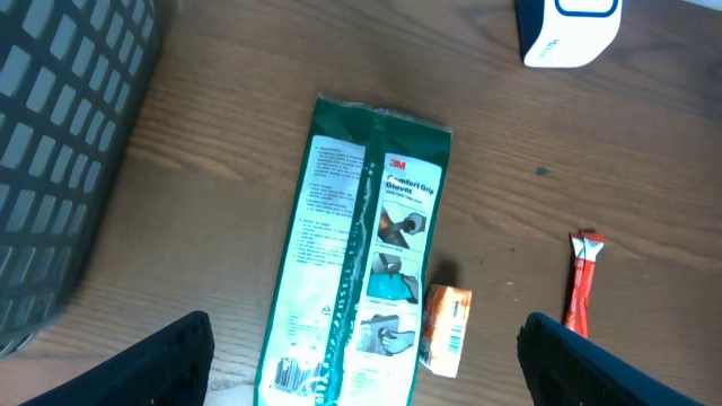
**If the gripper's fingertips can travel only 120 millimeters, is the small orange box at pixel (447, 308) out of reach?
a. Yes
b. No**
a

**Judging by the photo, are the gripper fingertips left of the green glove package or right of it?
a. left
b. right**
b

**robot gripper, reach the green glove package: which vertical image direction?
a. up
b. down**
b

